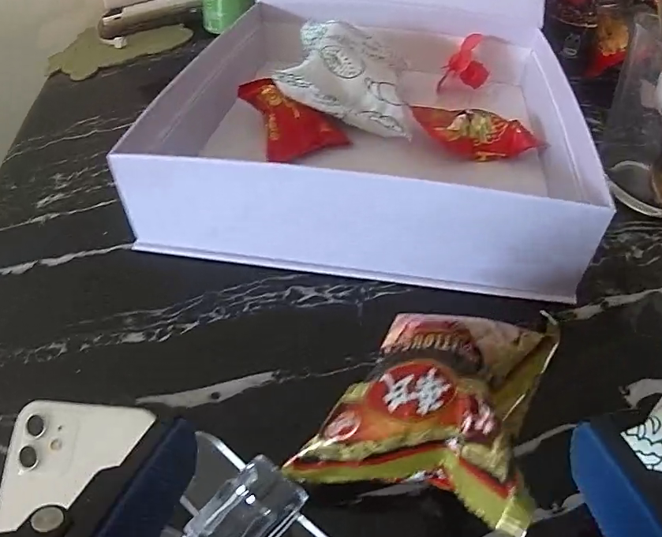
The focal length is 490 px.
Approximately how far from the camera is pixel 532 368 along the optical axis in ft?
0.52

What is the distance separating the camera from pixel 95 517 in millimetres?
70

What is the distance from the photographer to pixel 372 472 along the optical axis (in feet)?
0.45

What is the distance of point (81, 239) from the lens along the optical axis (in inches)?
9.84

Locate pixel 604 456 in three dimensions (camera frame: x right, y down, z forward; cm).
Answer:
(5.7, 4.0, 8.5)

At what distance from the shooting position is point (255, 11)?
1.101ft

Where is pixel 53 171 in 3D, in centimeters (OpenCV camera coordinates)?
(-19.7, -6.8, 29.7)

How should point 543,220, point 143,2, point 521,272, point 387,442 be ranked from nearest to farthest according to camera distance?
point 387,442 < point 543,220 < point 521,272 < point 143,2

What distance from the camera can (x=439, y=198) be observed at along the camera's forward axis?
183mm

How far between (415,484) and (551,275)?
0.11 metres

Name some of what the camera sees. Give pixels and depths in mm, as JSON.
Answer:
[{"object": "table", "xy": [258, 323], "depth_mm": 211}]

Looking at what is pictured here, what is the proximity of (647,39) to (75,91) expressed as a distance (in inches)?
17.49

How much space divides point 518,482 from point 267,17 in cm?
36.7

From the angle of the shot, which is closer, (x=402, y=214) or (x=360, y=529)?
(x=360, y=529)

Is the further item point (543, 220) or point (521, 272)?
point (521, 272)

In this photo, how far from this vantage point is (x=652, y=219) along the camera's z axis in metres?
0.25

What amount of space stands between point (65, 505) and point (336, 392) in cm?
11.8

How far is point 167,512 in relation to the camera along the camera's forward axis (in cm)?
9.1
